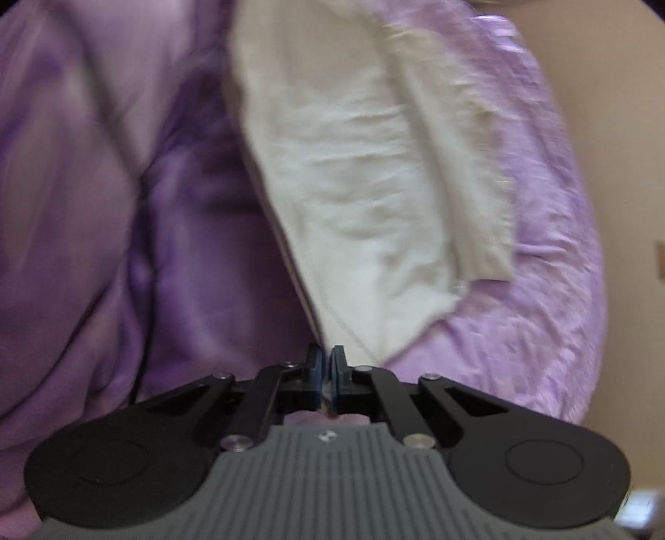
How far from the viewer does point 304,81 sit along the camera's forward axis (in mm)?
307

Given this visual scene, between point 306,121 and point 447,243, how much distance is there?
24.1 centimetres

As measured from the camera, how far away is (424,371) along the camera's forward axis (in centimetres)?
27.2

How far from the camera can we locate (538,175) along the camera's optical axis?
66.2 cm

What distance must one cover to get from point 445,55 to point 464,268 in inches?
18.37

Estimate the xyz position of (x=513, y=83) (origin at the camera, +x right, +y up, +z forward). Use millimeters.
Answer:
(523, 554, 638)

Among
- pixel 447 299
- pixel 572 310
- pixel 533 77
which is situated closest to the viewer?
pixel 447 299

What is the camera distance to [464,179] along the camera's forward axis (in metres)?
0.463

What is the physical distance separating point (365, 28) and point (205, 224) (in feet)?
1.358

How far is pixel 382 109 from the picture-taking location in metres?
0.373

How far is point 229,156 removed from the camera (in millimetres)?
209

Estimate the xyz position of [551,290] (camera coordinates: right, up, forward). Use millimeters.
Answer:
(531, -25, 606)

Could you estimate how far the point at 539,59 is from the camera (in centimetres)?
126.1

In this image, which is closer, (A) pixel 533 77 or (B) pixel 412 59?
(B) pixel 412 59

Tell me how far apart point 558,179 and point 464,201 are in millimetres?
680

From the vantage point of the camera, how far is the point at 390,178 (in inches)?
13.99

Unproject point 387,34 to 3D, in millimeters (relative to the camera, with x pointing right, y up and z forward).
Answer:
(97, 403, 389)

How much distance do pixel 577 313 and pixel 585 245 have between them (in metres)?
0.359

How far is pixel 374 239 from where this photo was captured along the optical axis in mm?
317

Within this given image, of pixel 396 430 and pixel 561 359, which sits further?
pixel 561 359

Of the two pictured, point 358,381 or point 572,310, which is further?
point 572,310

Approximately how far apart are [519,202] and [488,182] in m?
0.121

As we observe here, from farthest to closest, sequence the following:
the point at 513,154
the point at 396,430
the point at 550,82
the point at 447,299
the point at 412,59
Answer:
the point at 550,82 → the point at 513,154 → the point at 412,59 → the point at 447,299 → the point at 396,430
